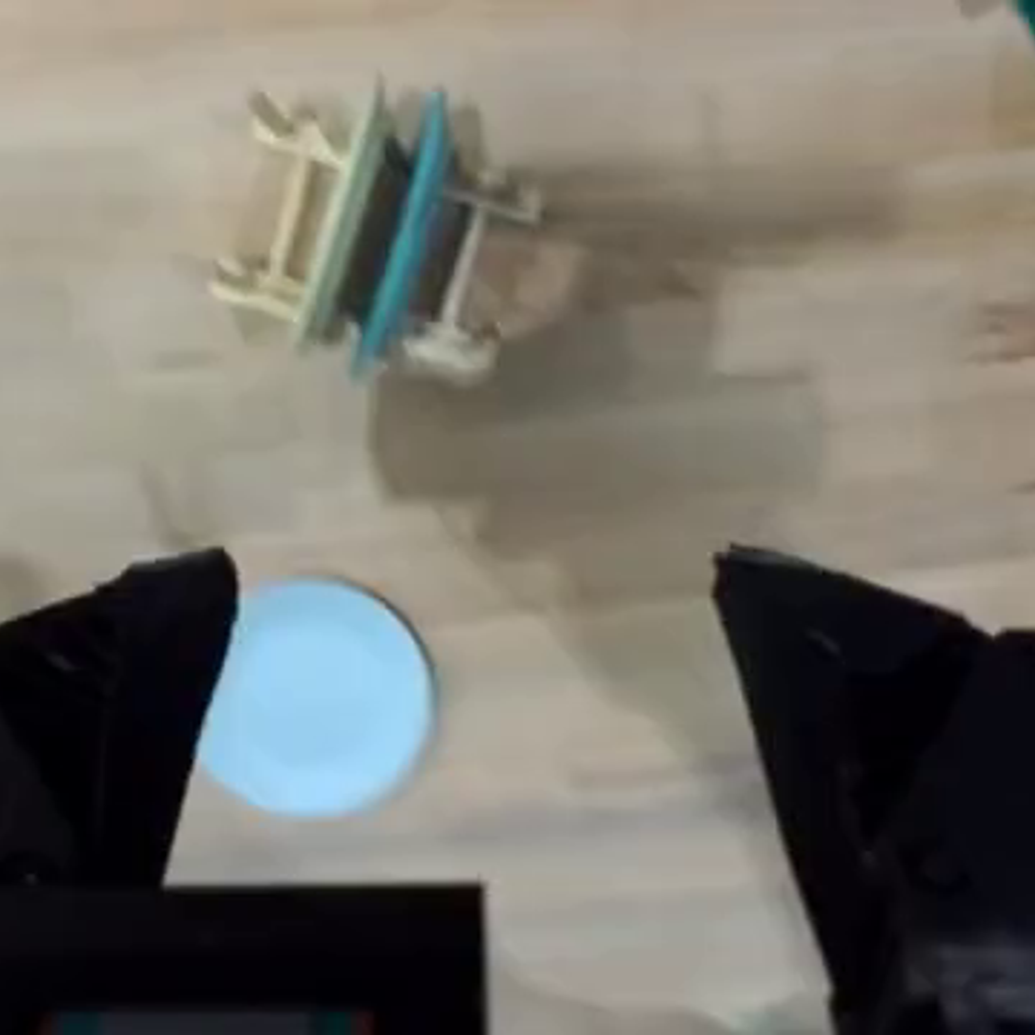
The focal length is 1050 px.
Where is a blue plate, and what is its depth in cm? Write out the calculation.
Position in the image: (323, 700)
Endpoints: (291, 815), (358, 592)
Apparent span = sqrt((358 - 291)^2 + (815 - 592)^2) = 233 px
Actual span ≈ 11.2 cm
Depth = focal length * actual span / apparent span = 1050 * 11.2 / 233 = 50.5 cm
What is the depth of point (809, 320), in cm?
46.6
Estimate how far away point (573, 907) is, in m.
0.51
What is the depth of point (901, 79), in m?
0.45
